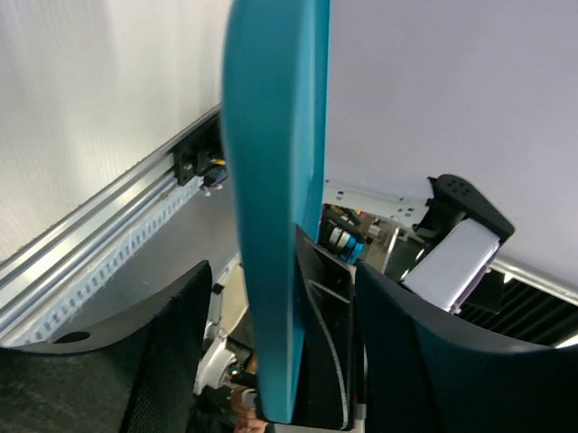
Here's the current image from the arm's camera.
camera proximity pixel [192, 322] vs pixel [101, 72]: pixel [192, 322]
pixel [493, 106]–pixel [4, 283] distance: 0.75m
estimated depth of pixel [83, 320]: 0.43m
pixel [524, 200] camera depth: 0.72m
